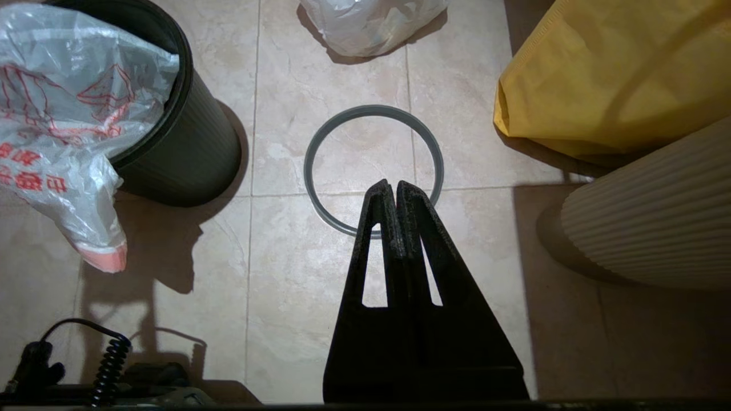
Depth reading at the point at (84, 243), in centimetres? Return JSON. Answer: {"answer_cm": 41.2}
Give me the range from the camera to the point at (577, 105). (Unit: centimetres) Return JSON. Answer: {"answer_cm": 53.2}
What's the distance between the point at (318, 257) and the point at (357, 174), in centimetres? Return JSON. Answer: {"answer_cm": 16.8}
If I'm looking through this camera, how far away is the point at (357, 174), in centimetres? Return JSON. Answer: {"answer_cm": 68.5}
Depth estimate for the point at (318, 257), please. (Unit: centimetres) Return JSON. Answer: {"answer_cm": 65.3}
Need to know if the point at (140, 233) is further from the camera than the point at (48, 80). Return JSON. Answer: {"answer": true}
